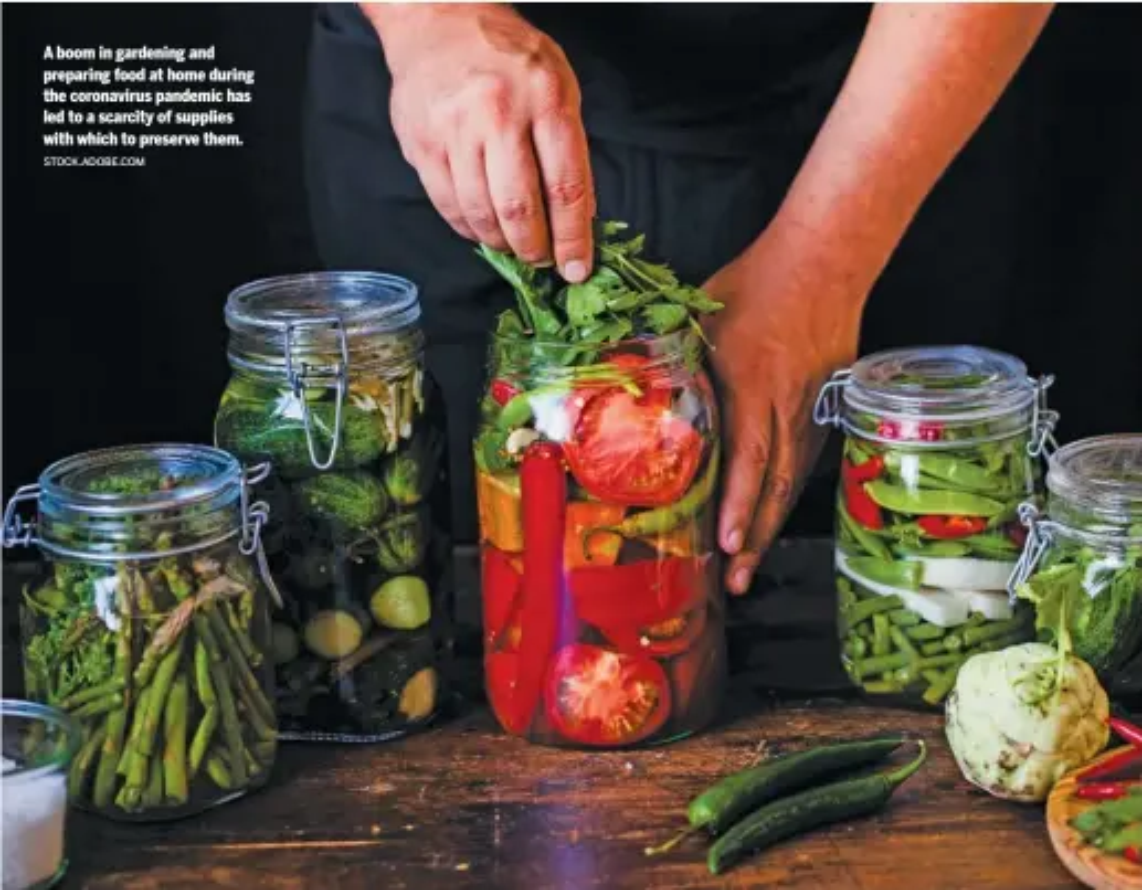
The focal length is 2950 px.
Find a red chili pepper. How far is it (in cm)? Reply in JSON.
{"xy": [540, 570], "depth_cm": 133.9}
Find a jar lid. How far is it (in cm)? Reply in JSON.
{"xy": [939, 383], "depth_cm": 139.9}
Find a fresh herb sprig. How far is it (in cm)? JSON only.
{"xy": [597, 299], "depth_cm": 132.6}
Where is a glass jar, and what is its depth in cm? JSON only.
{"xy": [347, 498], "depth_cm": 133.6}
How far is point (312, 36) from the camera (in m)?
1.673
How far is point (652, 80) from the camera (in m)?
1.630
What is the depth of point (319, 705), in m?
1.371
